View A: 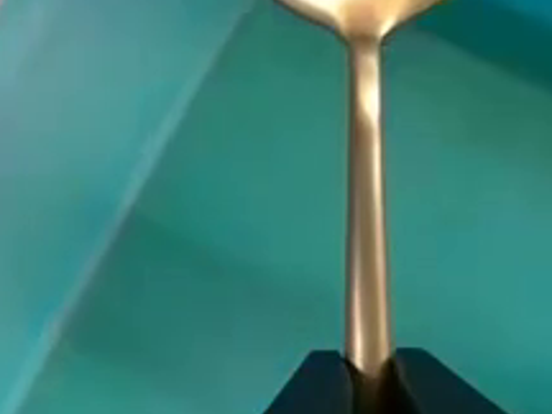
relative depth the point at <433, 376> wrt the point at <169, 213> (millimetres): -80
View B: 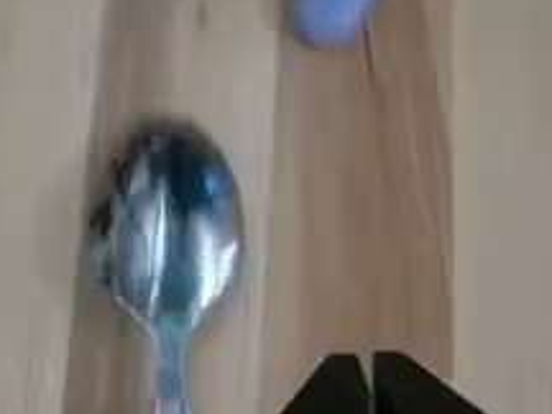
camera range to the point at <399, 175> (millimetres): 193
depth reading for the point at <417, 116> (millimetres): 196
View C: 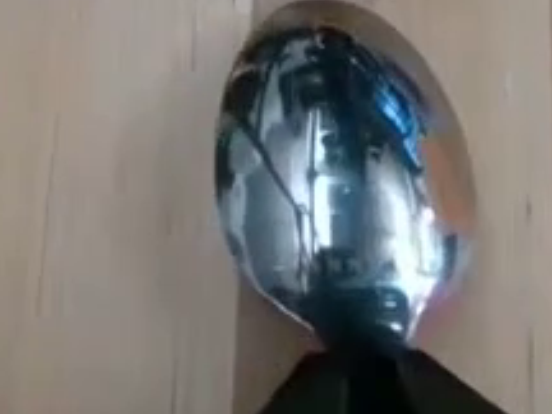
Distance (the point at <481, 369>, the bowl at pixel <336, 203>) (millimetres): 29
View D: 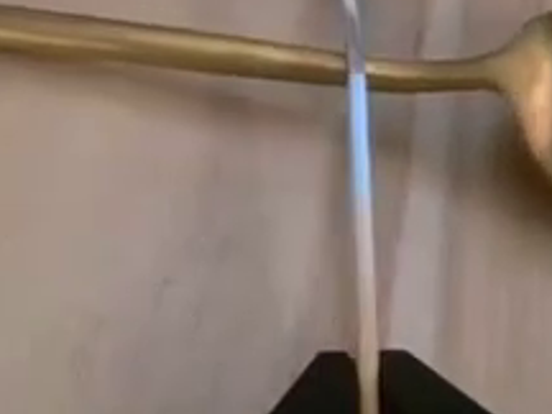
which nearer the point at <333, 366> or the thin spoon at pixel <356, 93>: point at <333, 366>
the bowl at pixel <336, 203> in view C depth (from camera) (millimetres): 98
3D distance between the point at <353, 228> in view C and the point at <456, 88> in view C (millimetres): 28
